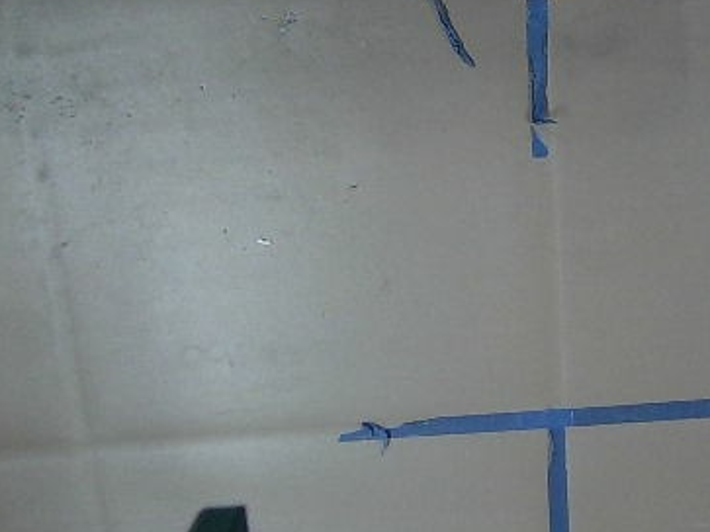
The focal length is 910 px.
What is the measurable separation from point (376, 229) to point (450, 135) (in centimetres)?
6.0

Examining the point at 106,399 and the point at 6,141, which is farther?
the point at 106,399

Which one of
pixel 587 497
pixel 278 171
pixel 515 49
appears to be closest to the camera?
pixel 515 49

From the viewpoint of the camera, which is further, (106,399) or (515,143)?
(106,399)

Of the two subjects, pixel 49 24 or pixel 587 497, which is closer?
pixel 49 24

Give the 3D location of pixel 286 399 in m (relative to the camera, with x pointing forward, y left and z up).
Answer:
(0.485, 0.035, -0.069)

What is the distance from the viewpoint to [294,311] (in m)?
0.47

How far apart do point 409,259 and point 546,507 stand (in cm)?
15.5

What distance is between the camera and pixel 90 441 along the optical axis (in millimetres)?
503

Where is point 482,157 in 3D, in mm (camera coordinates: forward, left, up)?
(437, -62, 53)

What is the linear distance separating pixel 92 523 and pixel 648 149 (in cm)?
35.3

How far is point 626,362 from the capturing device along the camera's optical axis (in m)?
0.46

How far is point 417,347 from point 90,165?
0.607 ft

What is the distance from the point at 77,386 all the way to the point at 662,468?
1.010 feet

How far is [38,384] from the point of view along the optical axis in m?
0.50

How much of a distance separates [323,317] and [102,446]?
0.14 m

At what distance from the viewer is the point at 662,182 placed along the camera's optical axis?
0.43 metres

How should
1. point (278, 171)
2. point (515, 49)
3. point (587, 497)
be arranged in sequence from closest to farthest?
point (515, 49) < point (278, 171) < point (587, 497)

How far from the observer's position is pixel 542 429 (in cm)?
47.5

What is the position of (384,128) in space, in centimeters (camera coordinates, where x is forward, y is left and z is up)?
(43.8, -1.4, 6.7)

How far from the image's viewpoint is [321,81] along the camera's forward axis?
17.14 inches

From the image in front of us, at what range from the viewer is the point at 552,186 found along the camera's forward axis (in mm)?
438

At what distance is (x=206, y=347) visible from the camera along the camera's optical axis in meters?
0.48
